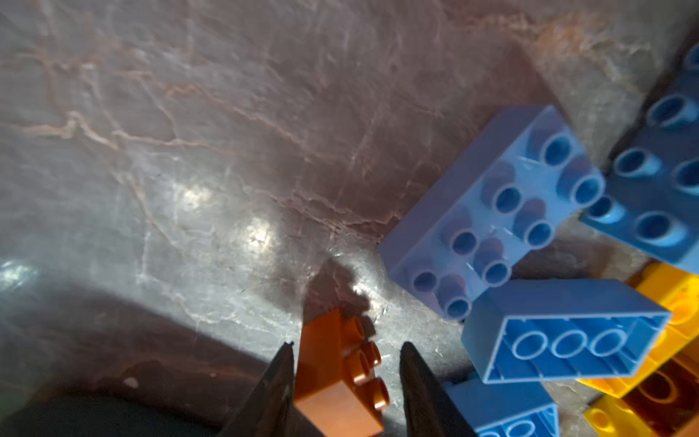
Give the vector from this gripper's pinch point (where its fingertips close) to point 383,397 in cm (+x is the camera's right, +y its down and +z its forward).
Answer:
(1.5, 1.3, -0.1)

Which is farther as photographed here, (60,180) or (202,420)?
(202,420)

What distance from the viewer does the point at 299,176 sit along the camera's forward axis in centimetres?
8.6

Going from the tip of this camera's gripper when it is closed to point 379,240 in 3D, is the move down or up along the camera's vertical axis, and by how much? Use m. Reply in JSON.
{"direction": "up", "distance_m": 0.042}

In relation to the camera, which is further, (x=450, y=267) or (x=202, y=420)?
(x=202, y=420)

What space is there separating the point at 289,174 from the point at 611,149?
117 mm

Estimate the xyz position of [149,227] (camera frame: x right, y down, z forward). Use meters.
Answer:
(-0.071, 0.003, 0.089)

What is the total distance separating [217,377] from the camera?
118 millimetres

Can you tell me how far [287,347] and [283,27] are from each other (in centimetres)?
9.7

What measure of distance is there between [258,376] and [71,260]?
8.8 centimetres

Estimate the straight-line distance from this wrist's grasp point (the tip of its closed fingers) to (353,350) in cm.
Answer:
0.4

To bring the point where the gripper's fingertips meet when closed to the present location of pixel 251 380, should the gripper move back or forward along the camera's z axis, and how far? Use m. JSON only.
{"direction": "forward", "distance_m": 0.026}

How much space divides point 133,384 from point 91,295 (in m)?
0.05

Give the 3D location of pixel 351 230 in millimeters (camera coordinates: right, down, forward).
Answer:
(2, 5, 95)

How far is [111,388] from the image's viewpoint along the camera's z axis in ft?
0.38

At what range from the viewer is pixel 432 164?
0.288 feet

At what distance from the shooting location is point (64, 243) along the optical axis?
0.09 meters

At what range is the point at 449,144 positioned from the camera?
0.09 m

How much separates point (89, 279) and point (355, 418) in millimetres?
113

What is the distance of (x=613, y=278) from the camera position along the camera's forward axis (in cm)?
10.6

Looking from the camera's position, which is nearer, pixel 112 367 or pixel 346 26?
pixel 346 26

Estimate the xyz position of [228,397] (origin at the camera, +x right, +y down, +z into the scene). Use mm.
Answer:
(-59, 85, 123)

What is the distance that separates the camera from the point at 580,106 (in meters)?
0.08

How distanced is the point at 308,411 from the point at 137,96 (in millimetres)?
110

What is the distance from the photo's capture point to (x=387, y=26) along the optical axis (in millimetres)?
72
